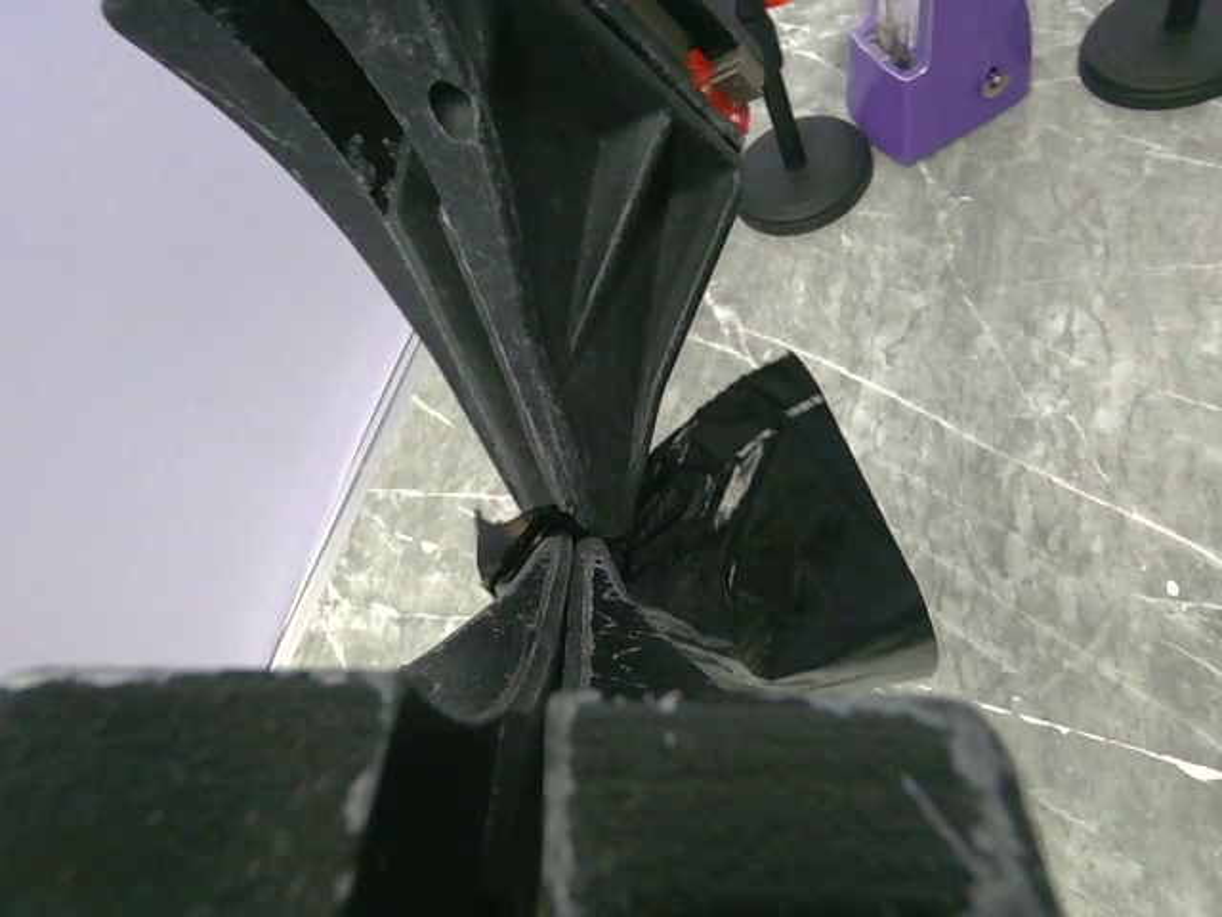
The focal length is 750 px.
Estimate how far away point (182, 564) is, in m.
0.573
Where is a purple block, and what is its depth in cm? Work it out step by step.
Location: (965, 75)
Edges: (848, 82), (1030, 82)
Span in the image = 1030 − 848 = 182 px
Real span ≈ 12.4 cm
Depth = focal length × real span ÷ span in the image = 750 × 12.4 ÷ 182 = 51.1 cm
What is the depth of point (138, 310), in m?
0.515
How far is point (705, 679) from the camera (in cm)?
7.9
